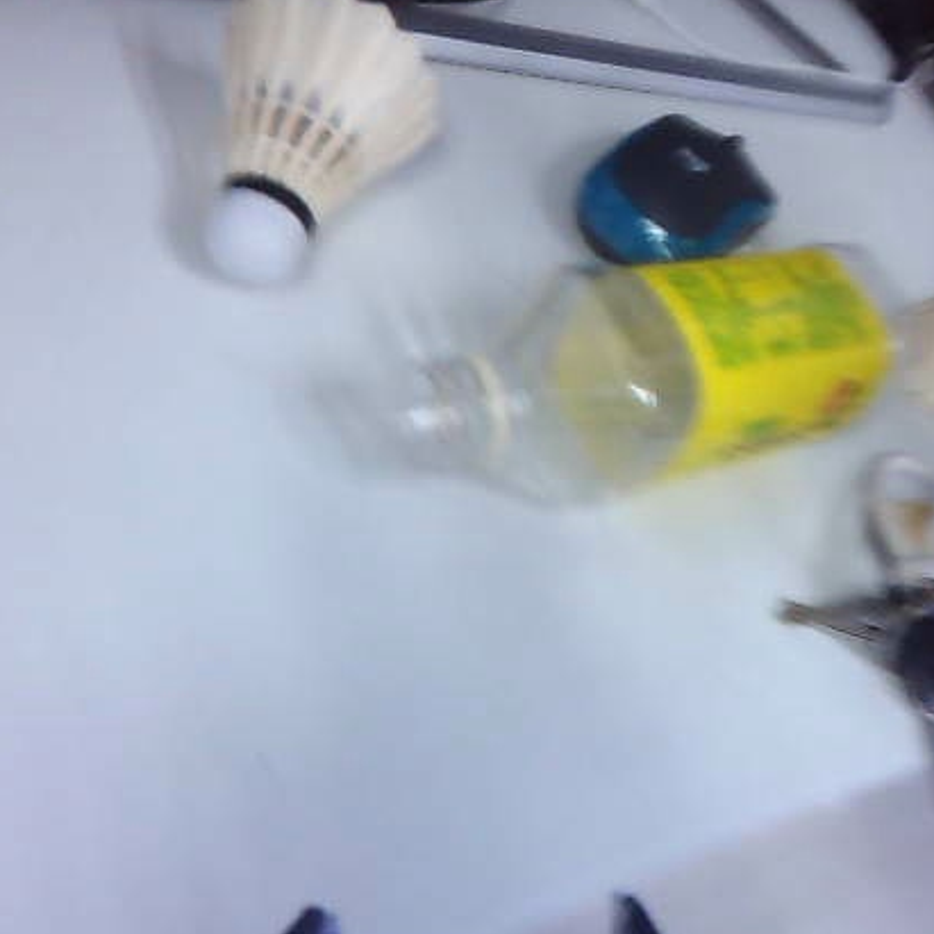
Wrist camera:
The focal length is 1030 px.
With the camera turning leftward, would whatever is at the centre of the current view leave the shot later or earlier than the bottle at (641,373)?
later

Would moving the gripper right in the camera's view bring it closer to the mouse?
yes

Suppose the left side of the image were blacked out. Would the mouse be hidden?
no

